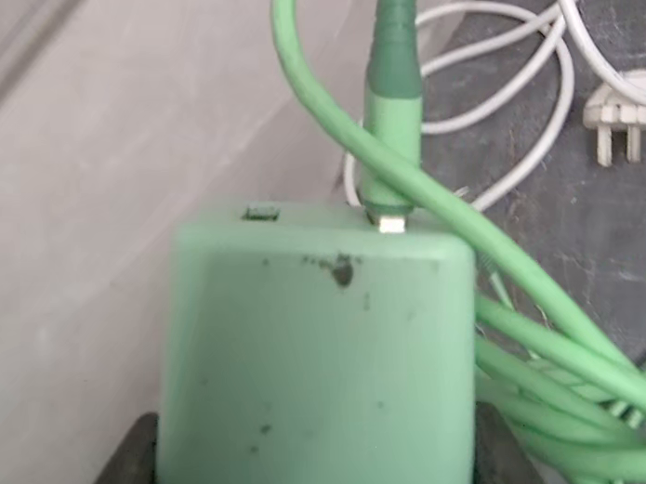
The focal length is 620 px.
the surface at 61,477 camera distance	407 mm
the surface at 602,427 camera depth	107 mm
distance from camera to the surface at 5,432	376 mm
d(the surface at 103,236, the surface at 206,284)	309 mm
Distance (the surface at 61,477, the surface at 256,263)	379 mm
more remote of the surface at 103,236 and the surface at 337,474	The surface at 103,236
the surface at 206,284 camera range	81 mm
